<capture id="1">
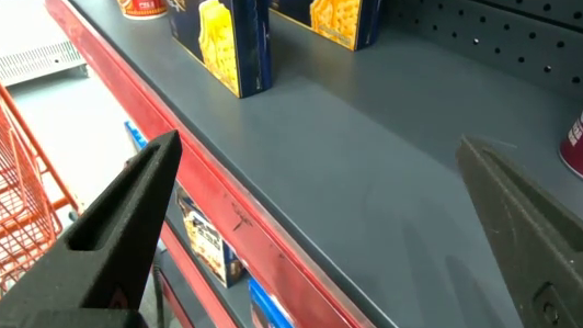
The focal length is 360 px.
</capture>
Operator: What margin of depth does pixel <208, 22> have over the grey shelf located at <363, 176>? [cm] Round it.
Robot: 6
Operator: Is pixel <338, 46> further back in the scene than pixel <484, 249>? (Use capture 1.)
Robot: Yep.
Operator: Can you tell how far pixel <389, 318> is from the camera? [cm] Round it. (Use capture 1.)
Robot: 20
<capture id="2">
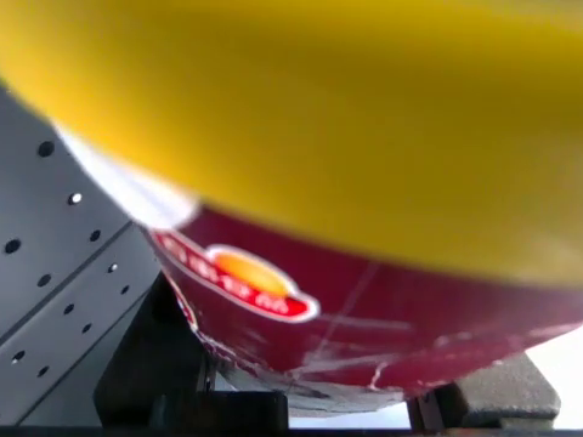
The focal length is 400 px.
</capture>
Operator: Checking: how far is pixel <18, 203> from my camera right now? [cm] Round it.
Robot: 12
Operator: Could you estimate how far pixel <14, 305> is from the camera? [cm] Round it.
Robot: 14
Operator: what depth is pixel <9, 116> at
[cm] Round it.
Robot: 11
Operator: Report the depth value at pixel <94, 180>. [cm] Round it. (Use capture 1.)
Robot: 139
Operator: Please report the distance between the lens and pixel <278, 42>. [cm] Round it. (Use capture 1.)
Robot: 43
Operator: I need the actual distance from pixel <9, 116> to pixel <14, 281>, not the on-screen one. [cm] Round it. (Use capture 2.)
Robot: 6
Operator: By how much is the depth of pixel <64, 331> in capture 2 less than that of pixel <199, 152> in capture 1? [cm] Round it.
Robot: 13
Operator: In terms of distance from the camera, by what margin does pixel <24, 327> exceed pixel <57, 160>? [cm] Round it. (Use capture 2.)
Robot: 2
